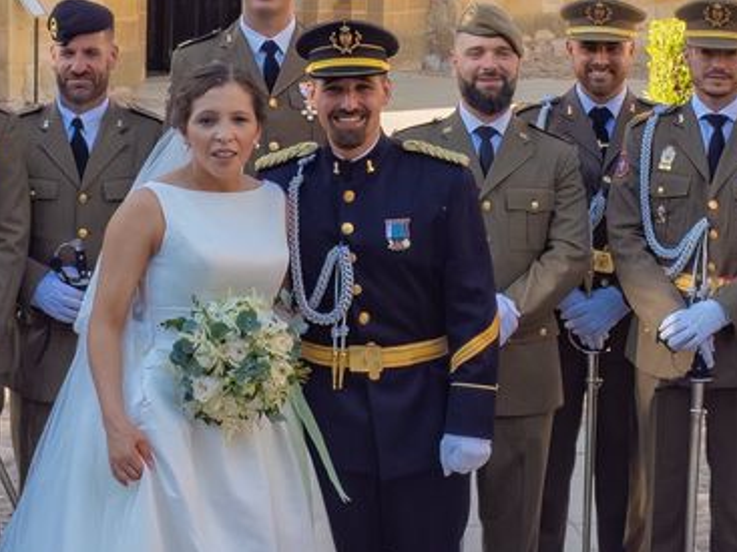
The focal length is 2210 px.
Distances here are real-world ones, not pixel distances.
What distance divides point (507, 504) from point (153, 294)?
5.19ft

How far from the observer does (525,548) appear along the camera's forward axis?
6.81 m

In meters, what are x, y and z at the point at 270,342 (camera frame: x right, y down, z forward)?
(-0.25, 0.17, 5.61)

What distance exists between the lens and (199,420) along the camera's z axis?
5.66m

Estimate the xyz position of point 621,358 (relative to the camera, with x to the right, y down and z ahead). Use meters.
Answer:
(0.82, 0.27, 7.20)

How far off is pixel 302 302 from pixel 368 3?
45.6 feet

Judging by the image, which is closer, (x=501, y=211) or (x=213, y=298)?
(x=213, y=298)

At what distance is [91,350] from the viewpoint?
18.6 feet

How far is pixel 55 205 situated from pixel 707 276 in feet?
6.66

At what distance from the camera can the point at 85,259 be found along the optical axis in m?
6.86

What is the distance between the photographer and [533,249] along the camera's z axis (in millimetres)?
6831

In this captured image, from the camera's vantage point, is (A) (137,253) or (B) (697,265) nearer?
(A) (137,253)

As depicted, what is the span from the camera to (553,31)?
71.2 feet

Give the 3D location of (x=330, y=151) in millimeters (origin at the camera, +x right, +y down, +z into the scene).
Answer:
(-104, -339, 6021)

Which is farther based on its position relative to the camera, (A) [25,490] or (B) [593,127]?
(B) [593,127]

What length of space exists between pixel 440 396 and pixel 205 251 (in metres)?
0.77

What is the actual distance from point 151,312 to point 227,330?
298mm

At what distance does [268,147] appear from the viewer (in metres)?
7.11

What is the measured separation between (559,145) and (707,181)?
0.47 metres

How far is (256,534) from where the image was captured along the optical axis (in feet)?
18.6

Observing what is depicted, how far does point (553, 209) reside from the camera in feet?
22.4
